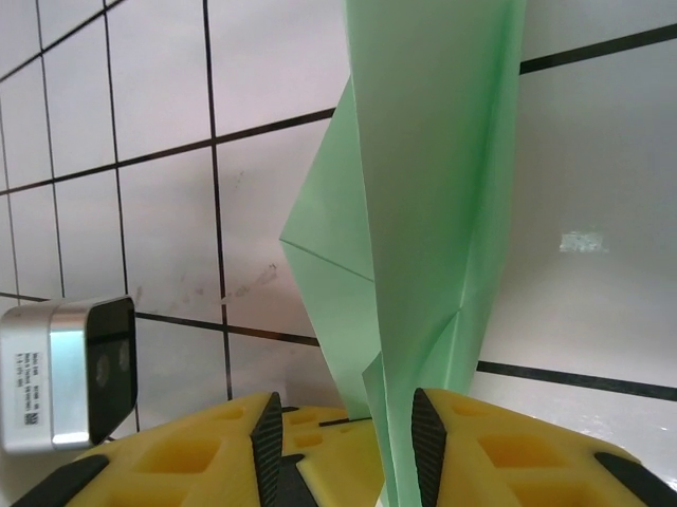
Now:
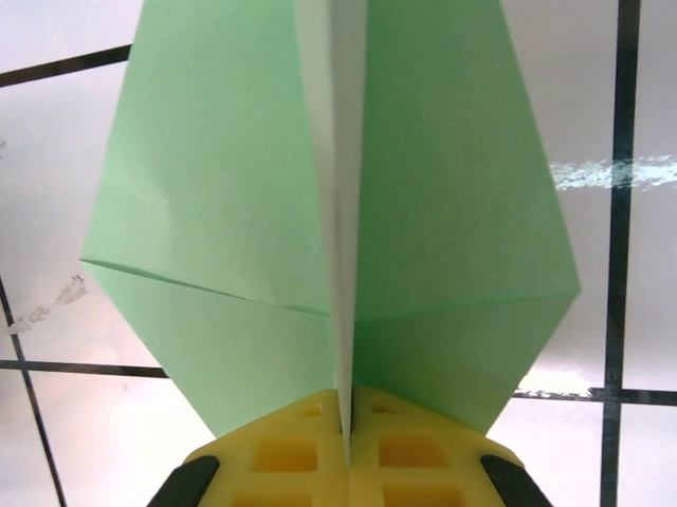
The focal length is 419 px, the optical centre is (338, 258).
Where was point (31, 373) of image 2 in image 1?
[229, 334]
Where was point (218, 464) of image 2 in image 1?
on the gripper
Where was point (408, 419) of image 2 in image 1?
on the gripper
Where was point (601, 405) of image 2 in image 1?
out of view
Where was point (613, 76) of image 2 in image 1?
out of view
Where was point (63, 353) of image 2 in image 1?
[253, 321]
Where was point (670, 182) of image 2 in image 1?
out of view
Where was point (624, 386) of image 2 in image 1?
out of view
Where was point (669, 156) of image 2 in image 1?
out of view
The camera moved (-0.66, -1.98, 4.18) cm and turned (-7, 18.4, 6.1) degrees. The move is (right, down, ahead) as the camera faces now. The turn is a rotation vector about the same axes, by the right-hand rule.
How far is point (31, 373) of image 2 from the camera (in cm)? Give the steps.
In image 1: (229, 334)
Lens distortion: small
Without the rotation = (229, 334) rotated by (7, -18.4, -6.1) degrees = (78, 309)
Shift in y = 309 − 373 = -64 px
Pixels from centre = 309 − 258 = 51 px
Depth = (focal length × move down − pixels from centre × move ahead) ÷ shift = (419 × (-1.98) − 51 × 4.18) ÷ (-64) = (-829.62 − 213.18) ÷ (-64) = -1042.8 ÷ (-64) = 16.3 cm
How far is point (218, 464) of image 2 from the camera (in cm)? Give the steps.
In image 1: it moves with the camera, so can't triangulate
Depth ≈ 6.1 cm
